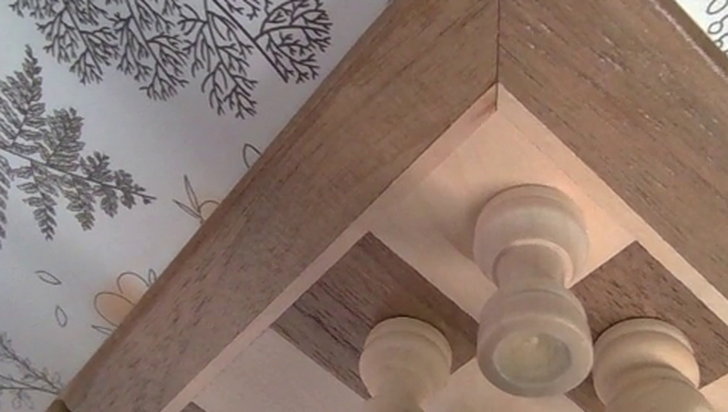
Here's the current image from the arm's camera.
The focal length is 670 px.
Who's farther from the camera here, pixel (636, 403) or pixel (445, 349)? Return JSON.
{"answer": "pixel (445, 349)"}

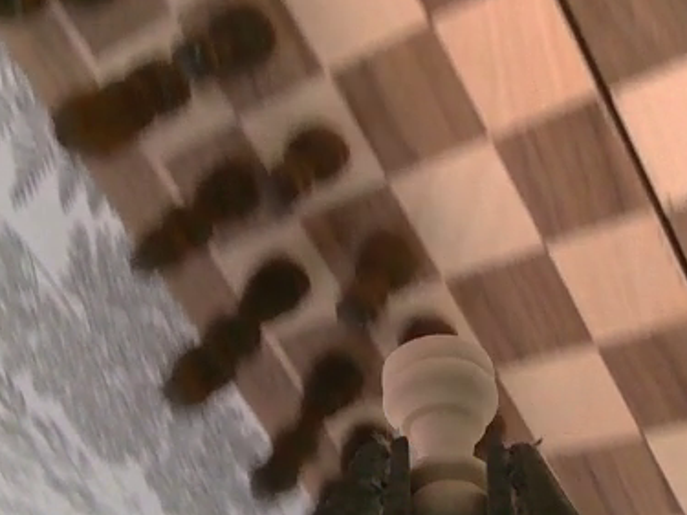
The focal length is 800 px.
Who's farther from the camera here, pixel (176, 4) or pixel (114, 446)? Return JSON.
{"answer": "pixel (114, 446)"}

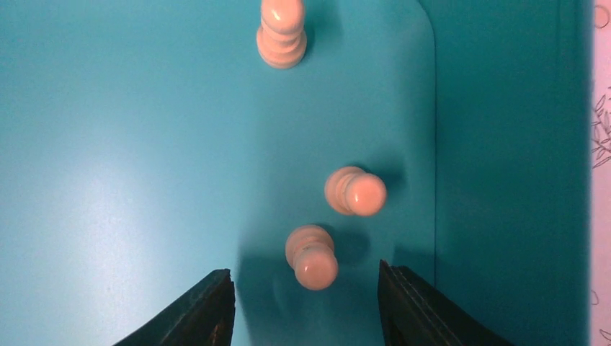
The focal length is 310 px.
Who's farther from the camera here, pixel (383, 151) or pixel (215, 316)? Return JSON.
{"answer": "pixel (383, 151)"}

